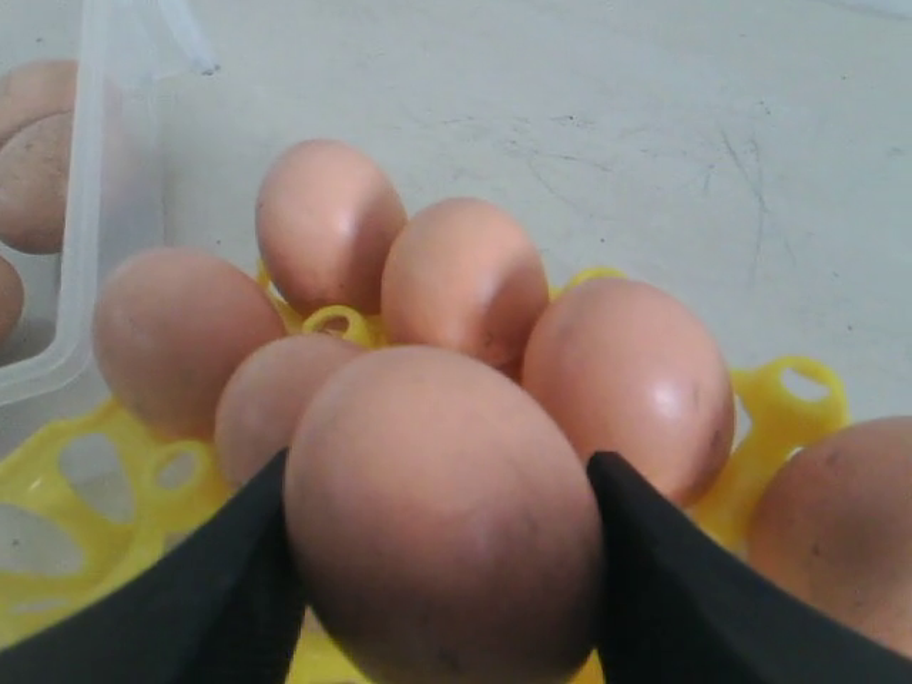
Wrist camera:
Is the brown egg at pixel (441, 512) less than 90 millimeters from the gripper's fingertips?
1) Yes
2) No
1
